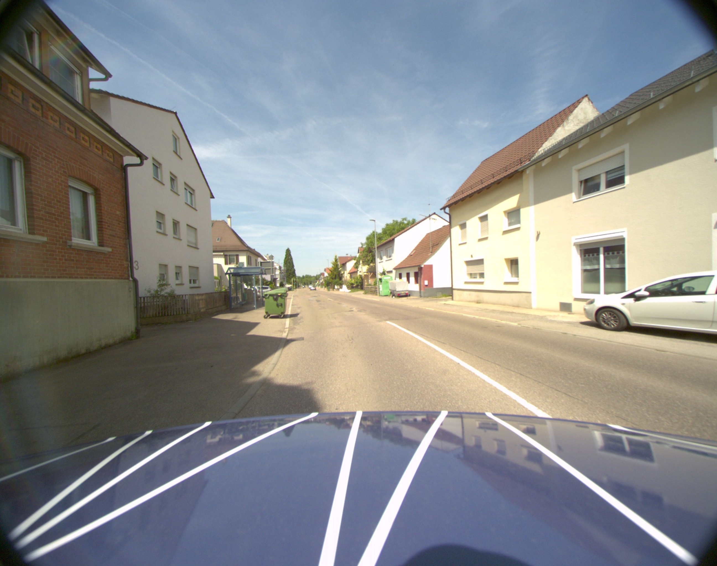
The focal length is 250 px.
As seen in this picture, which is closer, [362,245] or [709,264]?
[709,264]

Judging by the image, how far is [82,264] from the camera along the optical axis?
5.89 meters

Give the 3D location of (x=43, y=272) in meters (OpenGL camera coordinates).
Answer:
(-6.28, 0.27, -5.00)

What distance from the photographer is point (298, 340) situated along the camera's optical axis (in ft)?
26.0

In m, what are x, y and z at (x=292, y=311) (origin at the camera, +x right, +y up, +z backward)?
(-4.38, -1.69, -16.43)

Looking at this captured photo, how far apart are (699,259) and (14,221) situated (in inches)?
594

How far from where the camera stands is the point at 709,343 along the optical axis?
5.42 metres

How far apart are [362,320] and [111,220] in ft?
27.8

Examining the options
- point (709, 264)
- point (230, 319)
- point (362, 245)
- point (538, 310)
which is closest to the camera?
point (709, 264)

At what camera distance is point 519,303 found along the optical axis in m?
11.8

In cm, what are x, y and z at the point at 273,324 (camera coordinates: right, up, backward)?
(-394, -175, -1154)

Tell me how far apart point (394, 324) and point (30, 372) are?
28.3ft

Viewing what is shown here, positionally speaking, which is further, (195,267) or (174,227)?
(195,267)

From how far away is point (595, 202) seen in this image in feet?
27.9

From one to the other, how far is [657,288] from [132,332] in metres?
13.6

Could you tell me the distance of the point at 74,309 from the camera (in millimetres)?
5539

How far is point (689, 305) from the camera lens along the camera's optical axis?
5281 millimetres

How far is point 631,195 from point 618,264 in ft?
6.95

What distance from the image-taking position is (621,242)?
26.2ft

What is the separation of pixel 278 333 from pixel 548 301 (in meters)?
10.9

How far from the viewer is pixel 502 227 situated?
1255 cm

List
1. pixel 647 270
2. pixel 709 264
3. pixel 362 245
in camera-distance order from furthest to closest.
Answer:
pixel 362 245, pixel 647 270, pixel 709 264

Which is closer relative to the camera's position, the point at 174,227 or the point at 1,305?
the point at 1,305
